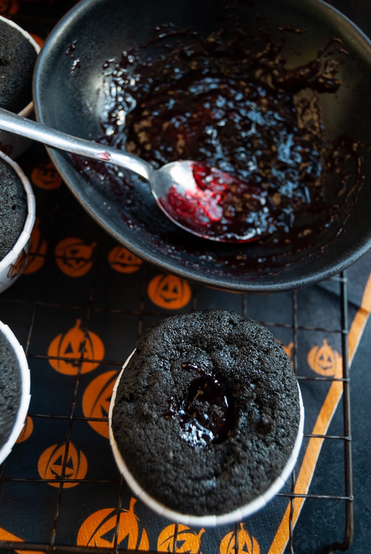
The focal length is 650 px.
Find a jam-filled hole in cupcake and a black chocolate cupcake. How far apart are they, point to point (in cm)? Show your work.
Jam-filled hole in cupcake: at (202, 409), depth ≈ 22.6 cm
Black chocolate cupcake: at (206, 417), depth ≈ 22.5 cm
Gap across the image ≈ 0.3 cm
Depth gap = 22.6 − 22.5 = 0.1 cm
Distance = √(gap across the image² + depth gap²) = √(0.3² + 0.1²) = 0.3 cm
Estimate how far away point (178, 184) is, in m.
0.28
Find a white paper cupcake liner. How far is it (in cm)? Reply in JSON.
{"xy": [204, 518], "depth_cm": 21.4}
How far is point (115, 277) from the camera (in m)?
0.29
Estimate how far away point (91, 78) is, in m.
0.28
